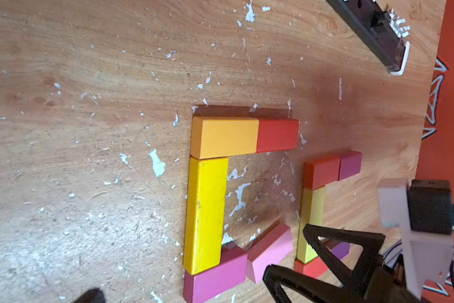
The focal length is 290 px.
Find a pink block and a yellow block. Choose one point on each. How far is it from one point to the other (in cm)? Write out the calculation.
Pink block: at (205, 284), depth ~ 24.8 cm
Yellow block: at (208, 172), depth ~ 23.0 cm
Difference across the image ~ 9.3 cm
Depth difference = 24.8 - 23.0 = 1.8 cm
Distance = sqrt(difference across the image**2 + depth difference**2) = sqrt(9.3**2 + 1.8**2) = 9.5 cm
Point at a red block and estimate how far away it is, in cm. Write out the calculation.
Position in the image: (277, 131)
Edge pixels: (277, 119), (277, 150)
Apparent size = 150 - 119 = 31 px
Physical size ~ 2.9 cm
Depth = focal length * physical size / apparent size = 290 * 2.9 / 31 = 27.1 cm
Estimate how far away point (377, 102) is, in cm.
44.7
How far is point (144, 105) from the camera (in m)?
0.198
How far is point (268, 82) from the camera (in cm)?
27.7
